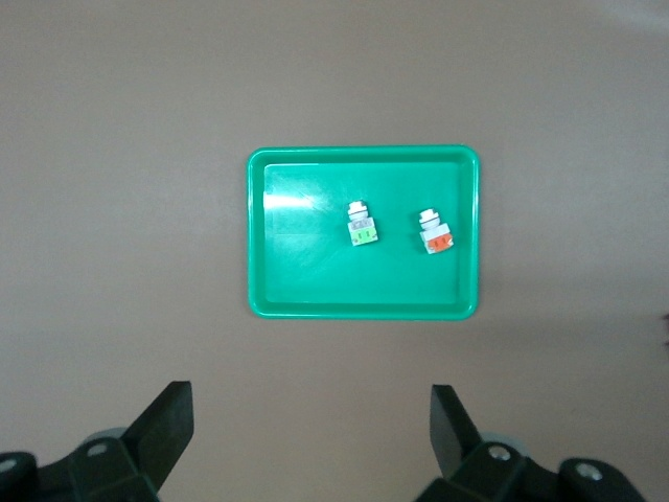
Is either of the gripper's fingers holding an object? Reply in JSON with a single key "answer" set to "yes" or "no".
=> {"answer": "no"}
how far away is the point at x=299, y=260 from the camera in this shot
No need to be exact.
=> The depth is 0.62 m.
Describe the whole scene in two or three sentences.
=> A green rectangular tray with rounded corners sits on a plain greyish-beige surface. Inside it are two small white objects with narrower tops, one with a light green patch and the other with an orange patch. Two black gripper fingers reach in from the bottom edge of the photo.
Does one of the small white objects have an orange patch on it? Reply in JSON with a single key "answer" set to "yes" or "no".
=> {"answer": "yes"}
